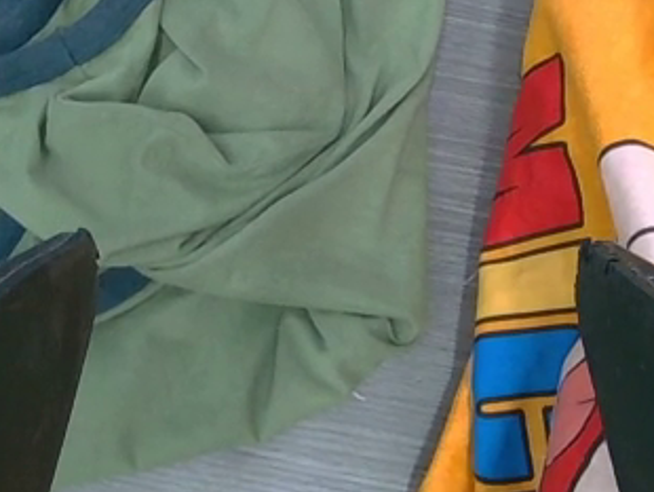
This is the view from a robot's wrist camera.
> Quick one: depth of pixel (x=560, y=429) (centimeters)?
30.0 centimeters from the camera.
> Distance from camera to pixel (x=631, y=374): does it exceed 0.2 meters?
no
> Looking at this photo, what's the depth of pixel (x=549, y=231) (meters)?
Maybe 0.334 meters.
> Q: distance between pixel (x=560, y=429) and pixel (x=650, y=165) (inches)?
Roughly 3.9 inches in a straight line.
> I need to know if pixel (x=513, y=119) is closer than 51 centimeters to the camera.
yes
